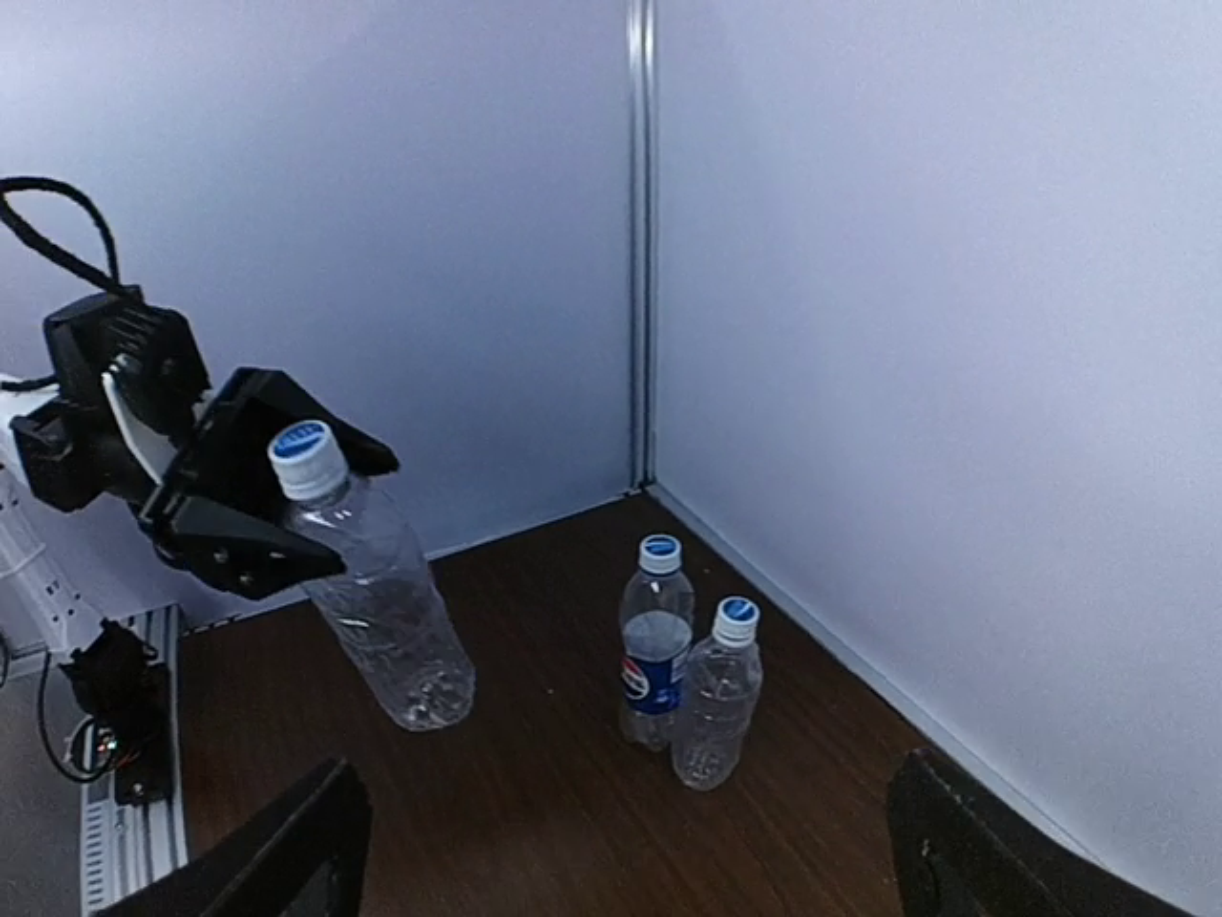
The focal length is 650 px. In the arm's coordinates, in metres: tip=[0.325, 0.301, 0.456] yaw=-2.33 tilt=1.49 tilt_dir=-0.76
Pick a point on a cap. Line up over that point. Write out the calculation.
Cap: pixel (308, 459)
Going straight down, the gripper lands: below the picture
Error right in the picture ≈ -0.129 m
Error up in the picture ≈ 0.156 m
Picture right, in the arm's axes = (cos(yaw), sin(yaw)) = (cos(-2.33), sin(-2.33)) = (-0.688, -0.725)
Picture up, in the arm's axes = (-sin(yaw), cos(yaw)) = (0.725, -0.688)
Move = error right × picture right + error up × picture up = -0.129 × (-0.688, -0.725) + 0.156 × (0.725, -0.688) = (0.202, -0.014) m
Goal = tip + move = (0.325, 0.301) + (0.202, -0.014) = (0.527, 0.287) m
Length of the move = √(0.202² + (-0.014)²) = 0.202 m
Lined up before moving (within 0.02 m)? 0.202 ≥ 0.02, so no
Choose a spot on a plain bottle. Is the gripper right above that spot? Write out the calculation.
Plain bottle: pixel (384, 610)
Going straight down, the gripper lands: below the picture
Error right in the picture ≈ -0.112 m
Error up in the picture ≈ 0.159 m
Picture right, in the arm's axes = (cos(yaw), sin(yaw)) = (cos(-2.33), sin(-2.33)) = (-0.688, -0.725)
Picture up, in the arm's axes = (-sin(yaw), cos(yaw)) = (0.725, -0.688)
Move = error right × picture right + error up × picture up = -0.112 × (-0.688, -0.725) + 0.159 × (0.725, -0.688) = (0.192, -0.028) m
Goal = tip + move = (0.325, 0.301) + (0.192, -0.028) = (0.517, 0.273) m
Length of the move = √(0.192² + (-0.028)²) = 0.194 m
Lined up (within 0.02 m)? 0.194 ≥ 0.02, so no
